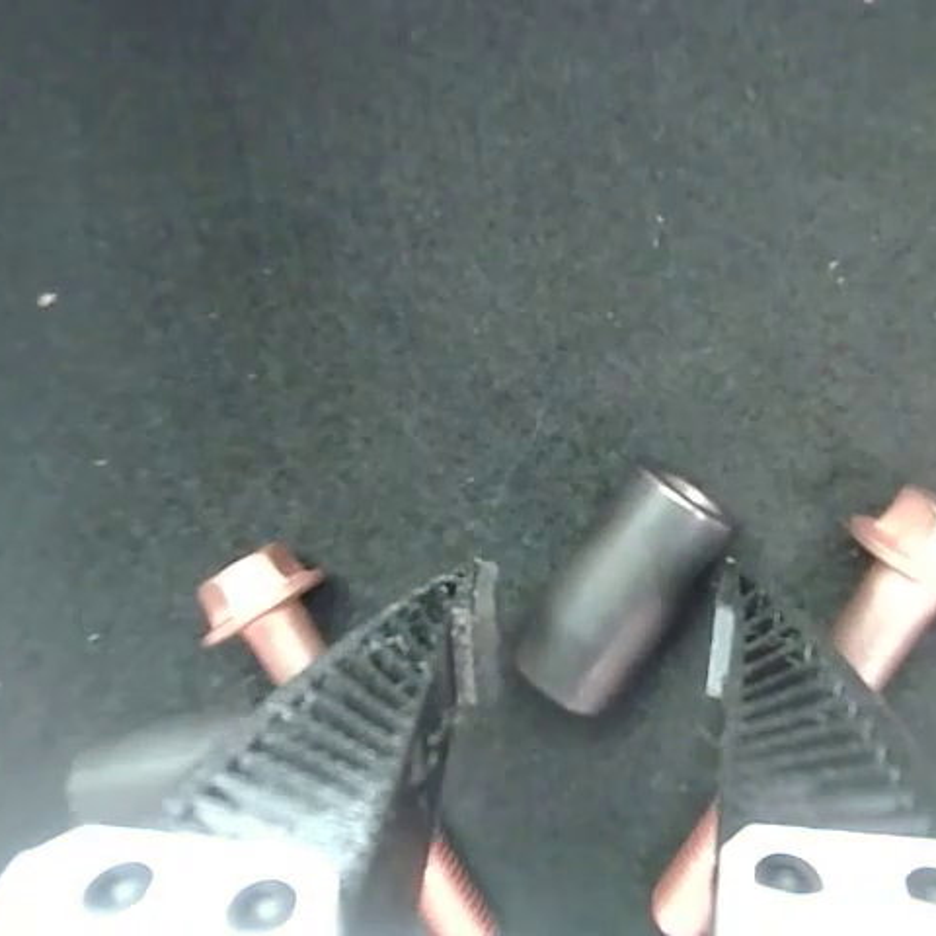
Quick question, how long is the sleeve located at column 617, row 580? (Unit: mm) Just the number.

37

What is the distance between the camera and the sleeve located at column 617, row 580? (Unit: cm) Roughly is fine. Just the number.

12

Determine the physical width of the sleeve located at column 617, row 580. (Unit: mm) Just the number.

17

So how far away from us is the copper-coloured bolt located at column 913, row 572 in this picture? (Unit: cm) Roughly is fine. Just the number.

11

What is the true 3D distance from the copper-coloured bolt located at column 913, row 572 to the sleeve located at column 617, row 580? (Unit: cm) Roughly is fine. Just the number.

4

